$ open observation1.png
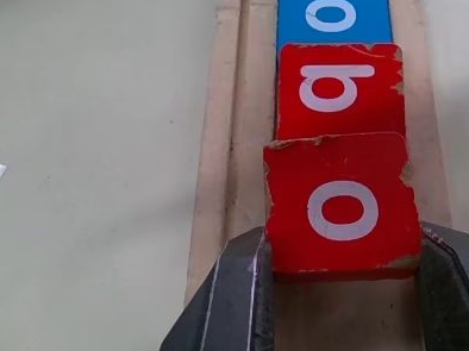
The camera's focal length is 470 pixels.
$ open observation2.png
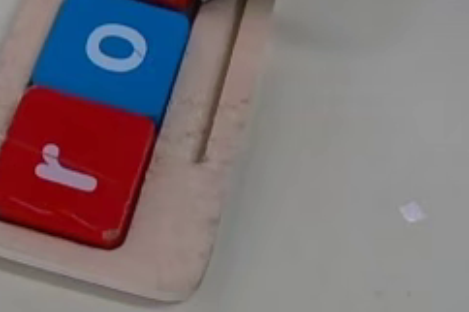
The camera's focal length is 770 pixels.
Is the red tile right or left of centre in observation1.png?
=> right
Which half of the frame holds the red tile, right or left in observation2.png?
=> left
